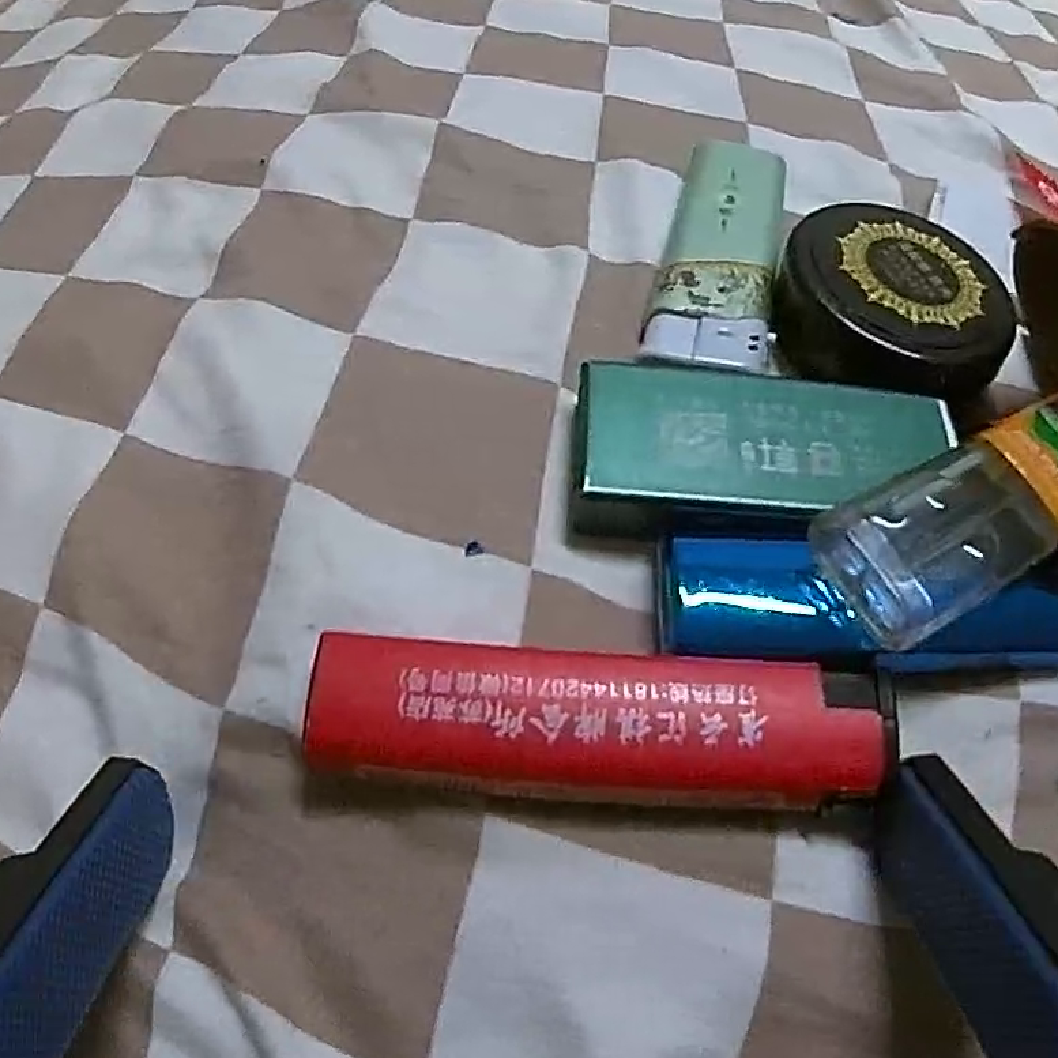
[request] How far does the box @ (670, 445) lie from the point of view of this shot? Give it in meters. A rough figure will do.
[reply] 0.13 m
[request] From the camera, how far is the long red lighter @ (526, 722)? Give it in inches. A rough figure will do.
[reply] 4 in
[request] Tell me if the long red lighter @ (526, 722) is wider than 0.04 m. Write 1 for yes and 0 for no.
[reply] 0
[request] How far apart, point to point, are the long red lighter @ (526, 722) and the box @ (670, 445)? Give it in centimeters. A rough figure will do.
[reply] 5 cm
